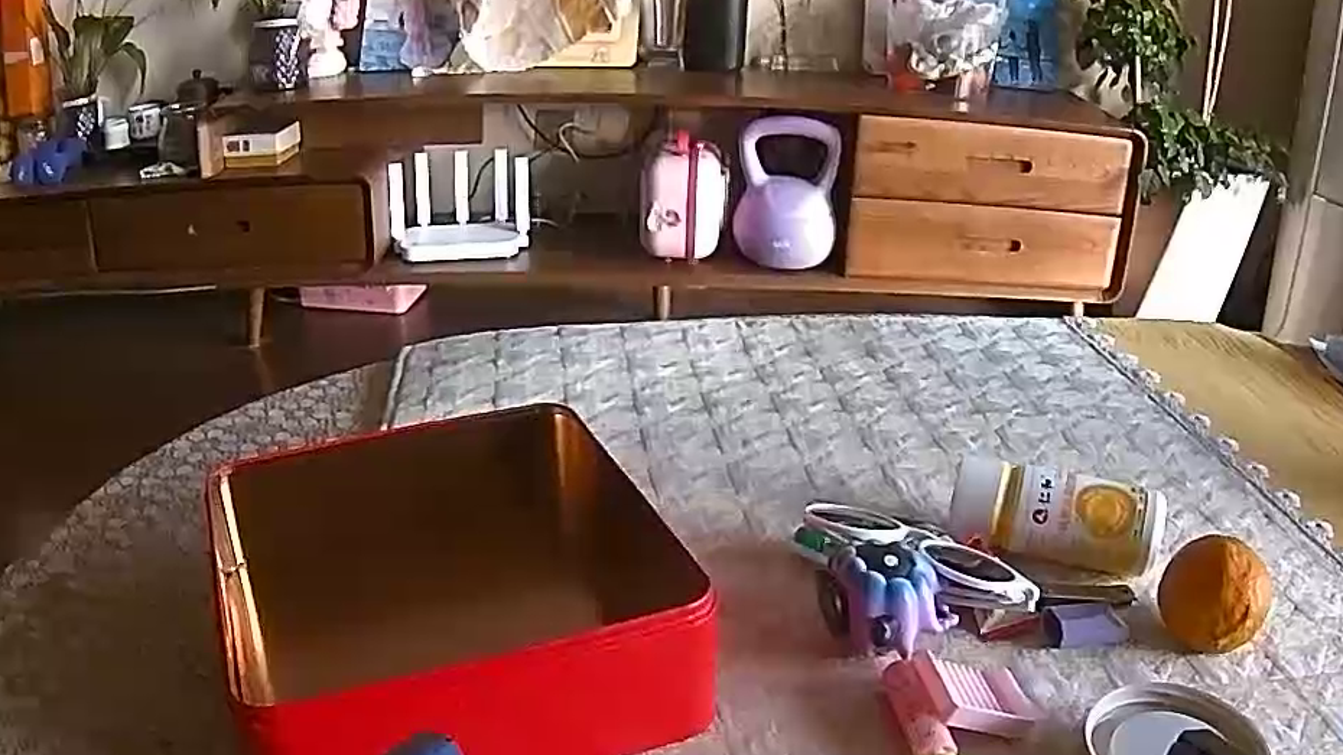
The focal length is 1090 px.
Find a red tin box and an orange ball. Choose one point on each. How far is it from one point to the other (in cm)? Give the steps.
Red tin box: pixel (470, 579), depth ≈ 49.0 cm
Orange ball: pixel (1216, 592), depth ≈ 45.9 cm
Offset in the image plane ≈ 34.1 cm
Depth offset = 49.0 − 45.9 = 3.1 cm
Total distance = √(offset in the image plane² + depth offset²) = √(34.1² + 3.1²) = 34.2 cm
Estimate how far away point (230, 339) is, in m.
1.863
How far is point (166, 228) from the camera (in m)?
1.673
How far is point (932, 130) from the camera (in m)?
1.771
